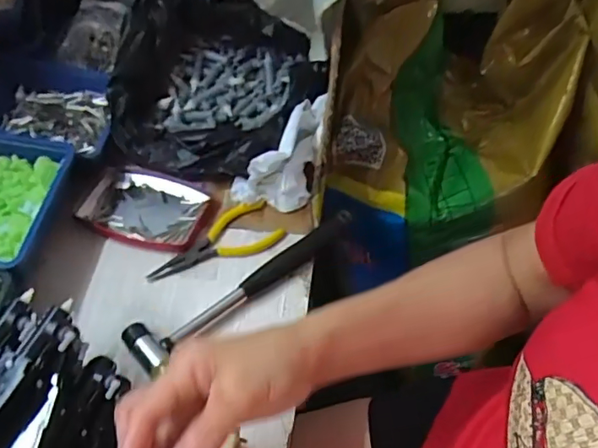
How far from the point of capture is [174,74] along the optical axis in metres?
0.589

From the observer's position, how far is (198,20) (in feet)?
1.937

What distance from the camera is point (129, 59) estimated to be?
1.786 feet

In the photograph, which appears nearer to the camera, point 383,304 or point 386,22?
point 383,304

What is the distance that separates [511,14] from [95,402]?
588mm

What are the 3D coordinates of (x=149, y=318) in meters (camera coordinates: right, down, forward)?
(-0.126, 0.080, 0.423)

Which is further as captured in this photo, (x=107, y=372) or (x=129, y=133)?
(x=129, y=133)

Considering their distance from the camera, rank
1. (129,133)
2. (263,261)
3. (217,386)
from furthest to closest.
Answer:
(129,133), (263,261), (217,386)

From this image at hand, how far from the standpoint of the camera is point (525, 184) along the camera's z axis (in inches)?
24.19

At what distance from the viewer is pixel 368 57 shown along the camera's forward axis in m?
0.628

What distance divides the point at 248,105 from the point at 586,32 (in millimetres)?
383

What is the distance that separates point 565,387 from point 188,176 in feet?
1.242

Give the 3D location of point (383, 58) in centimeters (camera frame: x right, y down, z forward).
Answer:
(9.6, -18.7, 63.6)

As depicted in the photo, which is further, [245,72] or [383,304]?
[245,72]

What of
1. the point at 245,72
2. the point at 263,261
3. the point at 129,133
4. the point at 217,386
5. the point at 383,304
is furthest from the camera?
the point at 245,72

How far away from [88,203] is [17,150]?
0.249 feet

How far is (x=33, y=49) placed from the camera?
0.554 metres

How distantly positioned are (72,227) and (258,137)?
0.643 ft

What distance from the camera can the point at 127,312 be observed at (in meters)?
0.436

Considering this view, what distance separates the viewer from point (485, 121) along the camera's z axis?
0.693 meters

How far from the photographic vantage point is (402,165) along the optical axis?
0.641m

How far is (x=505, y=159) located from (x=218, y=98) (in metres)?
0.340

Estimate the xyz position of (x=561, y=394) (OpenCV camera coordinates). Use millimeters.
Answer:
(128, 84, 248)
